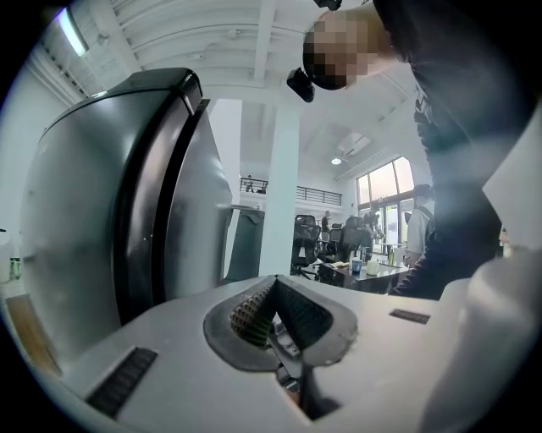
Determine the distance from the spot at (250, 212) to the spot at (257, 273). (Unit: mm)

Straight line: 662 mm.

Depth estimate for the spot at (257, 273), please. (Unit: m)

Approximately 1.302 m.

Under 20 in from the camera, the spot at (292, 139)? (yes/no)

No.

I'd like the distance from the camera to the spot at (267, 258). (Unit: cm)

Roughly 90.9 cm.

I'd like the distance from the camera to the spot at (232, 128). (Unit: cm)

Around 230.5 cm.

